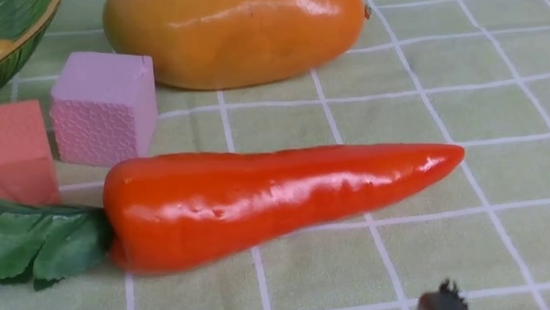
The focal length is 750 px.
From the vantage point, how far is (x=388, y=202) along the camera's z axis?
0.304 meters

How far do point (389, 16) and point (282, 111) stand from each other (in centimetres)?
10.6

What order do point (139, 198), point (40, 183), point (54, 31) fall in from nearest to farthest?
1. point (139, 198)
2. point (40, 183)
3. point (54, 31)

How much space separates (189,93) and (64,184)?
81 millimetres

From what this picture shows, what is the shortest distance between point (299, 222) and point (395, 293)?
44 millimetres

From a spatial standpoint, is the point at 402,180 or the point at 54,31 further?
the point at 54,31

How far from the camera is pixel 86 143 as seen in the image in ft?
1.025

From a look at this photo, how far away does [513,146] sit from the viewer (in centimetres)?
34.0

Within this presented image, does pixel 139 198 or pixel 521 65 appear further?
pixel 521 65

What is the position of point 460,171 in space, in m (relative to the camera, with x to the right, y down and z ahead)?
(0.080, 0.007, 0.328)

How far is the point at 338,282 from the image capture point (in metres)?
0.279

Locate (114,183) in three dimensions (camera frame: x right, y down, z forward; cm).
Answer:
(-5.6, 1.0, 26.0)

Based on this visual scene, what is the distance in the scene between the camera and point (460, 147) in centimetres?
31.8

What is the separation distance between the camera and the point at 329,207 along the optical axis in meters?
0.289

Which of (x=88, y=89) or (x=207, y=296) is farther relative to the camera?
(x=88, y=89)

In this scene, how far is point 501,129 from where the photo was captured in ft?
1.145

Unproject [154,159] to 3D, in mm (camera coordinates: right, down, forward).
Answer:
(-45, 2, 275)

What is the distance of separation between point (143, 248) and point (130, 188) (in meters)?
0.021

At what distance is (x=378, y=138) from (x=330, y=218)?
0.061 meters

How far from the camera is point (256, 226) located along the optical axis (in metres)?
0.273

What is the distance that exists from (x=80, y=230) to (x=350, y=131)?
140 mm

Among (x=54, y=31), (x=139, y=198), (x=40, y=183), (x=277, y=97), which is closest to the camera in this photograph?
(x=139, y=198)

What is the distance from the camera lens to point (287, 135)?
0.340m
